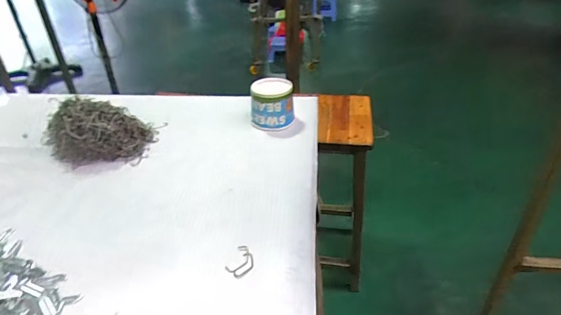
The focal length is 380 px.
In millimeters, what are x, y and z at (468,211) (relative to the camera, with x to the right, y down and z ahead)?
(766, 221, 1550)

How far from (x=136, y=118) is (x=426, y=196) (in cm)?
122.9

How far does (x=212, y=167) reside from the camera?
2.094 ft

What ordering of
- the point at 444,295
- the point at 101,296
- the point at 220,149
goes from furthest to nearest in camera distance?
the point at 444,295
the point at 220,149
the point at 101,296

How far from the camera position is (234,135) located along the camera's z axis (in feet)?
2.340

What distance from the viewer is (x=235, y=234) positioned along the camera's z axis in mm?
510

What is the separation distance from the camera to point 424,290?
1.386 metres

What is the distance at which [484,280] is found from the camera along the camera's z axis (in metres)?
1.385

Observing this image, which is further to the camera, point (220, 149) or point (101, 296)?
point (220, 149)

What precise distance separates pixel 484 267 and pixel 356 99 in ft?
2.721

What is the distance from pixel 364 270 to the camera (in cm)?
137.1

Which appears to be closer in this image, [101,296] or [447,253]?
[101,296]

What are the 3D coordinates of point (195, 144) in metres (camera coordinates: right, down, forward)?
(-0.153, -0.024, 0.685)

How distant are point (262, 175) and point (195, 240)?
158 mm

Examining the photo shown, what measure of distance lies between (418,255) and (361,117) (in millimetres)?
662

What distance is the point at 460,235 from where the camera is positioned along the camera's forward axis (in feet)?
4.875

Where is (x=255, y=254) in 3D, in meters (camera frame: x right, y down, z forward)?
(-0.032, 0.123, 0.480)

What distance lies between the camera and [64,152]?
65.8 cm

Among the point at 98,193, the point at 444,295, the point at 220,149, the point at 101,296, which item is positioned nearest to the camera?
the point at 101,296

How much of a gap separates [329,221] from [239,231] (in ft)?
3.419

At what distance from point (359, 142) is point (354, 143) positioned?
0.53 inches

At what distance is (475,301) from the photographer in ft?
4.145

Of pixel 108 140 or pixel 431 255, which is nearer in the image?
pixel 108 140
